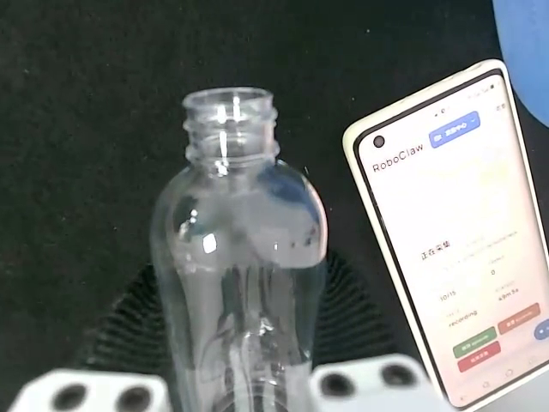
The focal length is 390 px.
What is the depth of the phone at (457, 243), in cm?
18.3
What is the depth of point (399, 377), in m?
0.078
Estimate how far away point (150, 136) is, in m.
0.148
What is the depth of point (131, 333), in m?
0.090
